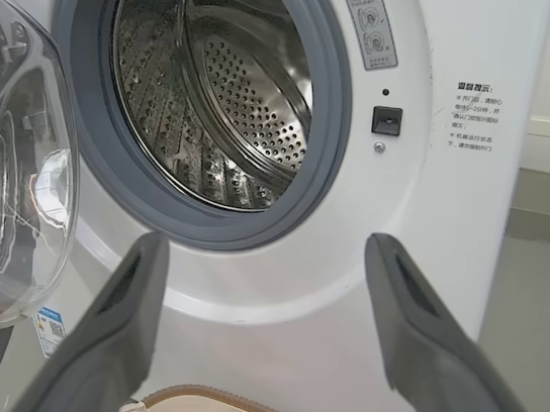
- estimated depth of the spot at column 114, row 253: 0.58 meters
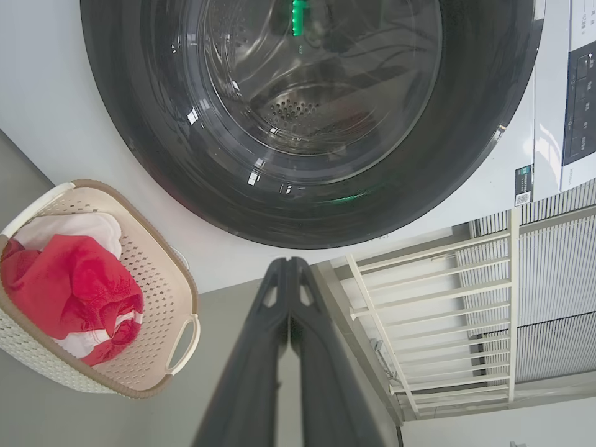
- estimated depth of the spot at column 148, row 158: 0.40 meters
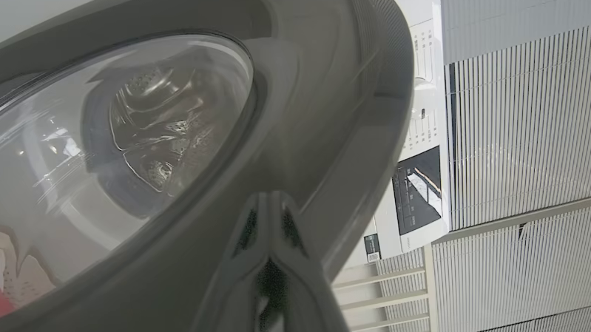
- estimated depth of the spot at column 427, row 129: 0.54 meters
